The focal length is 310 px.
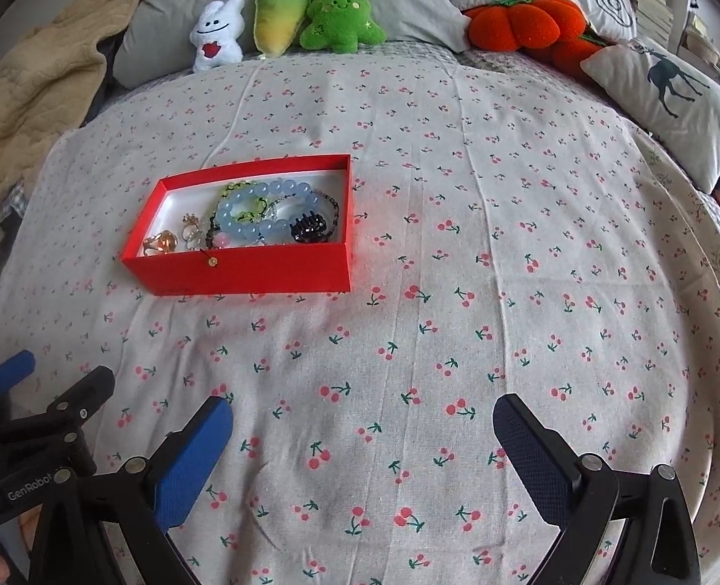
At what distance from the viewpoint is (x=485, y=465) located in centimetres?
15.8

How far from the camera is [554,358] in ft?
0.629

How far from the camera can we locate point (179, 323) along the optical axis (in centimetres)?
21.9

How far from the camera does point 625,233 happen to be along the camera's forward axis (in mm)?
249

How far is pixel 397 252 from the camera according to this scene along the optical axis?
0.809 feet

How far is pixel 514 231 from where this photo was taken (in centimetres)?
25.0

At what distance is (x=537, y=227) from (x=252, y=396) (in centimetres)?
27.8

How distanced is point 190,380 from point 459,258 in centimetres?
22.5

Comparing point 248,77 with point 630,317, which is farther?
point 248,77

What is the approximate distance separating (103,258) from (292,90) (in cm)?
31.5

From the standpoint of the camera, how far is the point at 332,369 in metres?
0.194

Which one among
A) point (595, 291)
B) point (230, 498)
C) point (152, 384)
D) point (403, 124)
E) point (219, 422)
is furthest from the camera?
point (403, 124)

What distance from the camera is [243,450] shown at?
0.170 m

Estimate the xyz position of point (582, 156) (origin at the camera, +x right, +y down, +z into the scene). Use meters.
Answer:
(0.296, -0.187, 0.310)

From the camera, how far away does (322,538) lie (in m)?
0.133

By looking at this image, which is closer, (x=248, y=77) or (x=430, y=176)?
(x=430, y=176)

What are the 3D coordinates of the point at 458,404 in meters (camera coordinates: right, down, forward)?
(0.062, 0.070, 0.180)

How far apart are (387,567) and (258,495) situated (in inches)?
3.40

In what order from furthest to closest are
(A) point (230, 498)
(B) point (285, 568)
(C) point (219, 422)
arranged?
(A) point (230, 498) → (B) point (285, 568) → (C) point (219, 422)

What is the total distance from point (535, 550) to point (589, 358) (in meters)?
0.147

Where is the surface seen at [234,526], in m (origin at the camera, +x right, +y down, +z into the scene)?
(-0.077, 0.140, 0.138)

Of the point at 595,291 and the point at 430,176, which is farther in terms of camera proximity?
the point at 430,176

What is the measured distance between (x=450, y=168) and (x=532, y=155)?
12.6 cm
